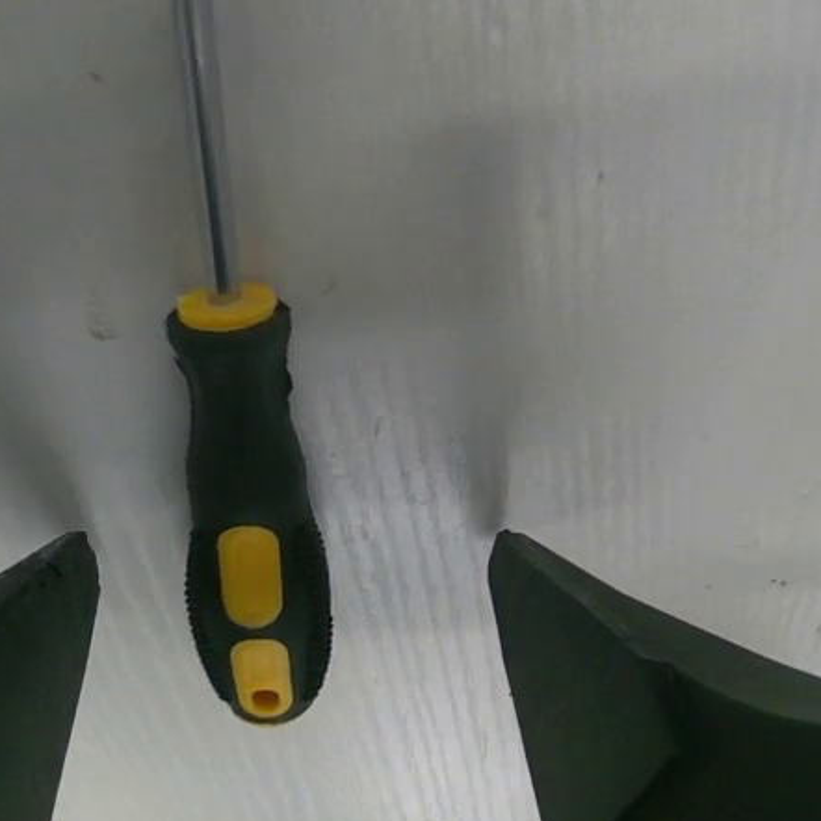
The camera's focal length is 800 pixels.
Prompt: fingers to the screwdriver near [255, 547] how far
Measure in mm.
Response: Approx. 17 millimetres.

